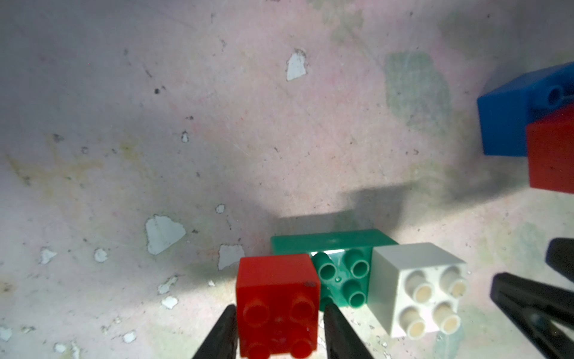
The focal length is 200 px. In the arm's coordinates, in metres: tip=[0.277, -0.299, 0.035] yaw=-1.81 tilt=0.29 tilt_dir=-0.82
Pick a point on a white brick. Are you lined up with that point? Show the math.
White brick: pixel (419, 289)
Where the gripper would land: (280, 305)
Error right in the image: about 0.052 m
Error up in the image: about 0.017 m
Image right, in the arm's axes = (cos(yaw), sin(yaw)) = (cos(-1.81), sin(-1.81)) = (-0.237, -0.972)
Image up, in the arm's axes = (-sin(yaw), cos(yaw)) = (0.972, -0.237)
Move = error right * image right + error up * image up = 0.052 * (-0.237, -0.972) + 0.017 * (0.972, -0.237) = (0.004, -0.055) m
New position = tip + move = (0.277, -0.299) + (0.004, -0.055) = (0.281, -0.354) m
Length of the move = sqrt(0.004^2 + (-0.055)^2) = 0.055 m
Lined up (within 0.02 m)? 0.055 >= 0.02, so no
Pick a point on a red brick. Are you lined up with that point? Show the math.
Red brick: pixel (278, 307)
Where the gripper would land: (280, 305)
Error right in the image: about -0.004 m
Error up in the image: about 0.015 m
Image right, in the arm's axes = (cos(yaw), sin(yaw)) = (cos(-1.81), sin(-1.81)) = (-0.237, -0.972)
Image up, in the arm's axes = (-sin(yaw), cos(yaw)) = (0.972, -0.237)
Move = error right * image right + error up * image up = -0.004 * (-0.237, -0.972) + 0.015 * (0.972, -0.237) = (0.016, 0.000) m
New position = tip + move = (0.277, -0.299) + (0.016, 0.000) = (0.293, -0.299) m
Length of the move = sqrt(0.016^2 + 0.000^2) = 0.016 m
Lined up (within 0.02 m)? 0.016 < 0.02, so yes
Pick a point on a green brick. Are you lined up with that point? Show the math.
Green brick: pixel (338, 270)
Where the gripper would land: (280, 305)
Error right in the image: about 0.028 m
Error up in the image: about 0.015 m
Image right, in the arm's axes = (cos(yaw), sin(yaw)) = (cos(-1.81), sin(-1.81)) = (-0.237, -0.972)
Image up, in the arm's axes = (-sin(yaw), cos(yaw)) = (0.972, -0.237)
Move = error right * image right + error up * image up = 0.028 * (-0.237, -0.972) + 0.015 * (0.972, -0.237) = (0.008, -0.031) m
New position = tip + move = (0.277, -0.299) + (0.008, -0.031) = (0.285, -0.330) m
Length of the move = sqrt(0.008^2 + (-0.031)^2) = 0.032 m
Lined up (within 0.02 m)? 0.032 >= 0.02, so no
